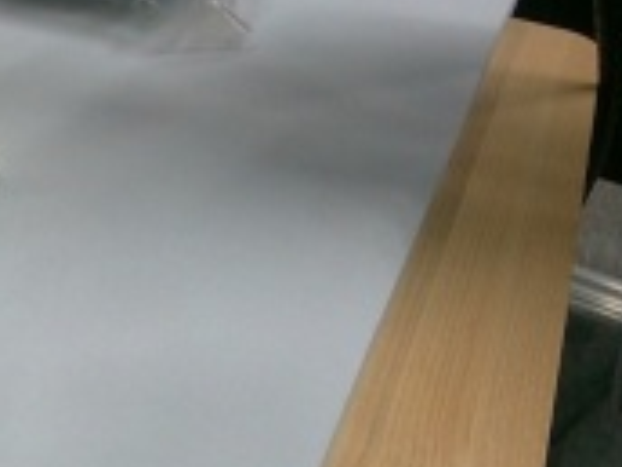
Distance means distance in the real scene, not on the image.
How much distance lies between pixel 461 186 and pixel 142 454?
20.4cm

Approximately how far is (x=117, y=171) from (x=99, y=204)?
22mm

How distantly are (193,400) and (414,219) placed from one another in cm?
11.7

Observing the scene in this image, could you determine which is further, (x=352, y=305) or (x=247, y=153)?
(x=247, y=153)

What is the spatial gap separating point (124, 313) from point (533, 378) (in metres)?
0.128

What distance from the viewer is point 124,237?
0.803 ft

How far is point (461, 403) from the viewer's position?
242 millimetres

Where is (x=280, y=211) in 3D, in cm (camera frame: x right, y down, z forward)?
(-1.1, -0.7, 27.1)

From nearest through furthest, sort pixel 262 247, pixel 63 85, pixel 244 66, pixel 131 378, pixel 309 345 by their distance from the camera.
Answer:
pixel 131 378, pixel 309 345, pixel 262 247, pixel 63 85, pixel 244 66

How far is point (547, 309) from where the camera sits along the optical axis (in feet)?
0.947

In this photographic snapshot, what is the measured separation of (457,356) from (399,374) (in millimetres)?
22

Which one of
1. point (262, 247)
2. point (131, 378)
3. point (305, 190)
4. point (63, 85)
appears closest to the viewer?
point (131, 378)

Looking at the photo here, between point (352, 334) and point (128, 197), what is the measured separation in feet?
0.296

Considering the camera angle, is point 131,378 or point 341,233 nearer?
point 131,378

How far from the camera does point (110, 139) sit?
0.949 feet

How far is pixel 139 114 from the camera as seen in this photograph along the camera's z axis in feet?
1.015

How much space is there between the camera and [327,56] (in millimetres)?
381

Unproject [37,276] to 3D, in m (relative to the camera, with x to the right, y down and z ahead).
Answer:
(-0.081, 0.013, 0.223)

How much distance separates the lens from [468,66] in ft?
1.296

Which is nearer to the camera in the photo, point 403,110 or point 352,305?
point 352,305

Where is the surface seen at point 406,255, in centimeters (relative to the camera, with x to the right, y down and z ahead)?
(3.0, 0.7, 26.5)

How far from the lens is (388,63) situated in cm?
38.4

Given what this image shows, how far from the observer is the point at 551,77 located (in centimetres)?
44.7
